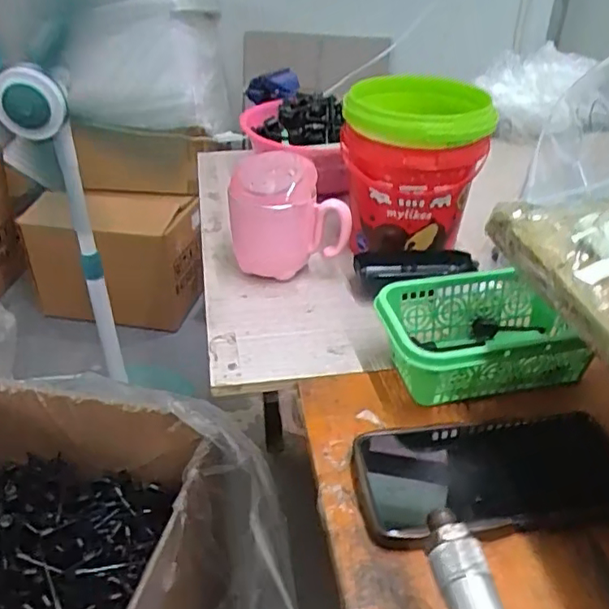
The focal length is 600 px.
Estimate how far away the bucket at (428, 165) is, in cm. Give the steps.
Edges: (418, 75), (418, 250)
Physical size ≈ 16.9 cm
Apparent size = 250 - 75 = 175 px
Distance from the camera = focal length · physical size / apparent size = 600 · 16.9 / 175 = 57.9 cm
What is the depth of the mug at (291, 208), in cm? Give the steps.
Edges: (287, 151), (287, 280)
Physical size ≈ 11.9 cm
Apparent size = 280 - 151 = 129 px
Distance from the camera = focal length · physical size / apparent size = 600 · 11.9 / 129 = 55.3 cm
